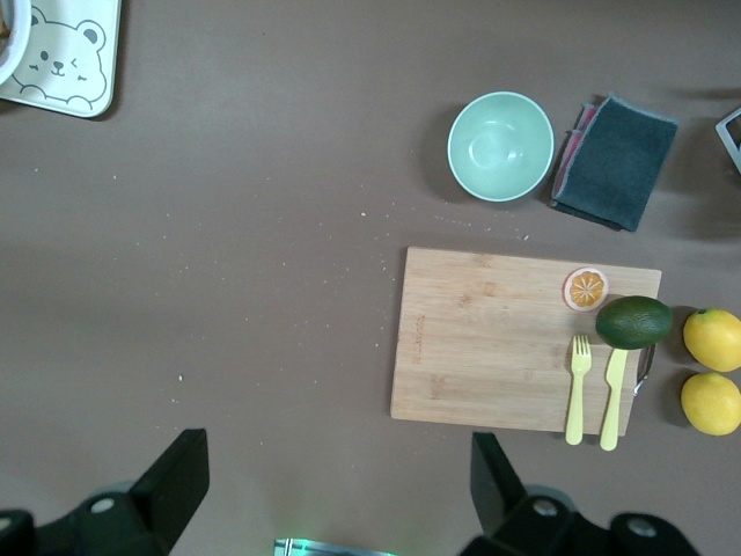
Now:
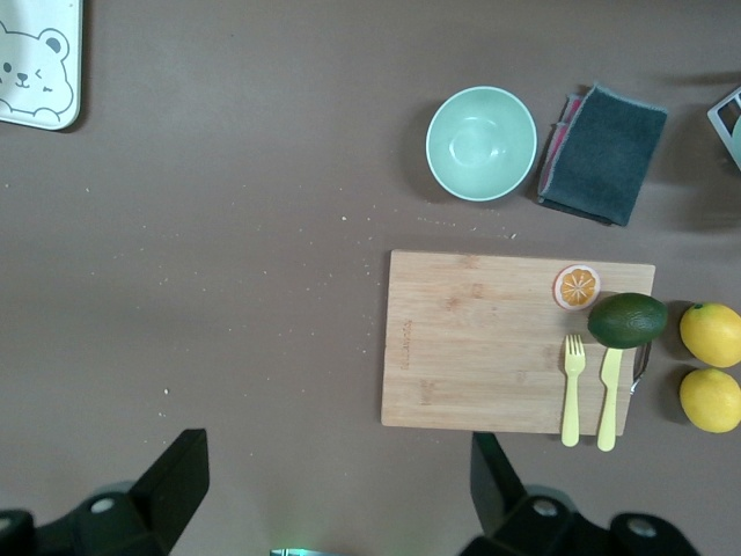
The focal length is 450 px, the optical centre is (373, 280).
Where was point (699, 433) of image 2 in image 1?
[699, 436]
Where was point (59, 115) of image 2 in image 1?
[92, 103]
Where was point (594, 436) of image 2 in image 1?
[597, 435]
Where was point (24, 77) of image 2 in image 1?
[60, 65]
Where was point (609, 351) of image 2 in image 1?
[615, 352]
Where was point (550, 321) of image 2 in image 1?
[559, 321]
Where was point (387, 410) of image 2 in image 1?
[397, 403]
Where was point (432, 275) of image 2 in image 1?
[447, 272]
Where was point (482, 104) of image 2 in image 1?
[502, 109]
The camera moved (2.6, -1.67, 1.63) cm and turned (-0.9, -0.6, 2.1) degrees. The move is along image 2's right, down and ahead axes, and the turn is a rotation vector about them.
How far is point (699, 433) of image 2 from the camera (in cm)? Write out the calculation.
Match in image 1: (699, 436)
Lens distortion: small
Corrected for the turn = (699, 436) rotated by (0.9, 0.6, -2.1) degrees = (710, 417)
Disparity in y = 417 - 433 = -16 px
Pixels from centre = 417 - 280 = 137 px
Depth = (focal length * move down - pixels from centre * move ahead) / disparity = (450 * (-1.67) - 137 * 1.63) / (-16) = (-751.5 - 223.31) / (-16) = -974.81 / (-16) = 60.9 cm
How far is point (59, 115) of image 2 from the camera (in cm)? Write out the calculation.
Match in image 1: (92, 103)
Lens distortion: small
Corrected for the turn = (92, 103) rotated by (0.9, 0.6, -2.1) degrees = (90, 106)
Disparity in x = 90 - 59 = 31 px
Pixels from centre = 90 - 373 = -283 px
Depth = (focal length * move right - pixels from centre * move ahead) / disparity = (450 * 2.6 - (-283) * 1.63) / 31 = (1170 - (-461.29)) / 31 = 1631.29 / 31 = 52.6 cm
